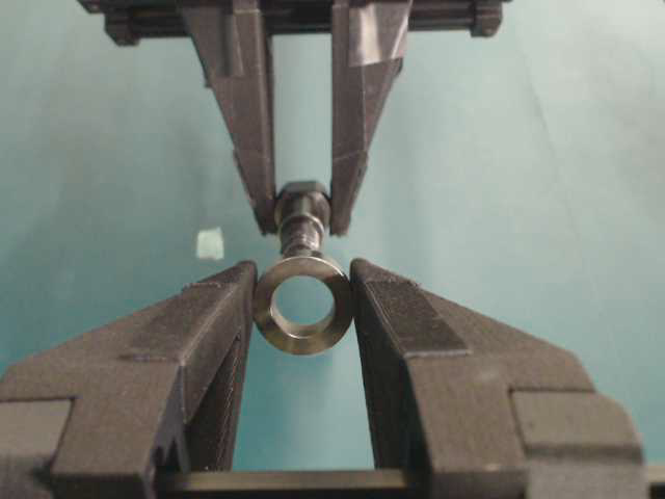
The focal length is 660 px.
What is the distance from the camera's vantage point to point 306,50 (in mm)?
390

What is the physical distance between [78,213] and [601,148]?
28.2cm

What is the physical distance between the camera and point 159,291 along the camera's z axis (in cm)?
28.7

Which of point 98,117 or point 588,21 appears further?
point 588,21

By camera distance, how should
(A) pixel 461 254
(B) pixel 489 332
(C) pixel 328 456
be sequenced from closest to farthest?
(B) pixel 489 332, (C) pixel 328 456, (A) pixel 461 254

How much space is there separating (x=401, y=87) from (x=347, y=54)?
0.192m

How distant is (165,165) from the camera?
327 millimetres

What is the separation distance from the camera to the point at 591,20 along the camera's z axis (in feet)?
1.464

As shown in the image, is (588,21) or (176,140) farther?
(588,21)

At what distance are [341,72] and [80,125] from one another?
0.189 m

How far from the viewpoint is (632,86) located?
41.0cm

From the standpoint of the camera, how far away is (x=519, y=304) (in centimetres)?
30.6

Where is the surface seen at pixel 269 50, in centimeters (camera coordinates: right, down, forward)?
(-1.7, -6.4, 21.7)

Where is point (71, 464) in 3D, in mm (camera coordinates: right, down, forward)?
(-26, 22, 67)

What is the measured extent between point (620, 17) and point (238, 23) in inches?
14.11

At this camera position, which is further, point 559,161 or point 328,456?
point 559,161

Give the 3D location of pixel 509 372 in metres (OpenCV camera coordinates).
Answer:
(0.023, 0.016, 0.081)

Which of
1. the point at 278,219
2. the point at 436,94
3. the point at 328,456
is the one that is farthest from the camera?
the point at 436,94

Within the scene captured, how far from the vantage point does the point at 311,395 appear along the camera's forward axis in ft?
0.882

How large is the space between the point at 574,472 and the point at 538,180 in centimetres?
30.5

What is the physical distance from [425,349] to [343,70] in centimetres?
12.8

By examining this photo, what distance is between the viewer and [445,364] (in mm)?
82

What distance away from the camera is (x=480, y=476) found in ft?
0.219
